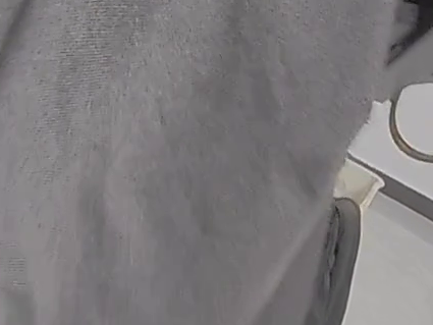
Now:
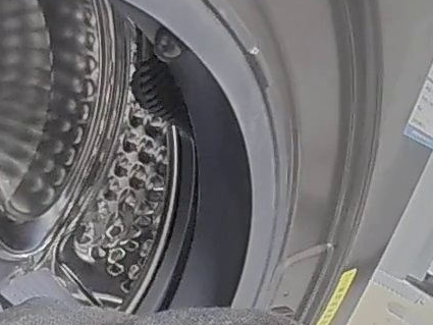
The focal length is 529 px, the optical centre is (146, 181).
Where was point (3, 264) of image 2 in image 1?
out of view
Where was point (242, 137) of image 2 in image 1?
out of view
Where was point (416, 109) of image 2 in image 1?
out of view
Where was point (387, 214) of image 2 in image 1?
out of view
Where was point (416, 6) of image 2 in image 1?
out of view
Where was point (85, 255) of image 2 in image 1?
out of view
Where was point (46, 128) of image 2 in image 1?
out of view
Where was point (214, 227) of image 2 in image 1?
out of view
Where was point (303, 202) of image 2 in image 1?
out of view
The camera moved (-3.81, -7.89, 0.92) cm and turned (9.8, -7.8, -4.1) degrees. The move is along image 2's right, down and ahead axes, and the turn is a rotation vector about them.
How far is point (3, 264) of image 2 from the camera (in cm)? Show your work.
In image 1: out of view, so can't triangulate
Depth by eye ≈ 54.1 cm
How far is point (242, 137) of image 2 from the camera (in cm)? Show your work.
In image 1: out of view, so can't triangulate
Depth by eye ≈ 21.8 cm
